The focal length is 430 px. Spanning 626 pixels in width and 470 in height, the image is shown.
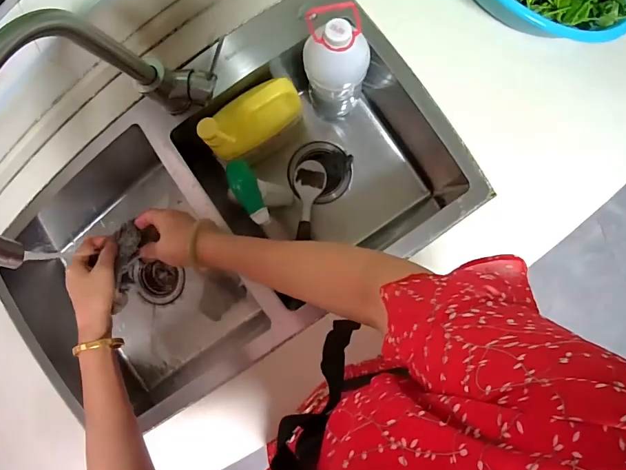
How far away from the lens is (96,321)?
390mm

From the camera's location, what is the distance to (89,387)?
359 millimetres

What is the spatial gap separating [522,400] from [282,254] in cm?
25.5

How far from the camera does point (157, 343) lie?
0.784 meters

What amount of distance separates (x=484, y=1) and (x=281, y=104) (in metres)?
0.327

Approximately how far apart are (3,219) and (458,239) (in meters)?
0.710

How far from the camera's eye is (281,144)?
0.752m

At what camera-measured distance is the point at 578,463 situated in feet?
0.372

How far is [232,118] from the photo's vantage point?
21.44 inches

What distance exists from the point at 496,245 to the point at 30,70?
68.6cm

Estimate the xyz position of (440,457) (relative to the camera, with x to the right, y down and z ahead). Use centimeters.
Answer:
(5.6, 9.9, 16.4)

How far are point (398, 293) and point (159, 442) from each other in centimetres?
50.1

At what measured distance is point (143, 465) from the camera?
0.337 m

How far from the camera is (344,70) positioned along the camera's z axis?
1.711 ft

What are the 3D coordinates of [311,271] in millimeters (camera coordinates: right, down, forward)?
(-1, 31, 364)

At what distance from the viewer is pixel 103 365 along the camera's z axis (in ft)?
1.239

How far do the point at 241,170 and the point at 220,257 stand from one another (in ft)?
0.515

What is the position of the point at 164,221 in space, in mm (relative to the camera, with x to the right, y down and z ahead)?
(-167, -16, 457)
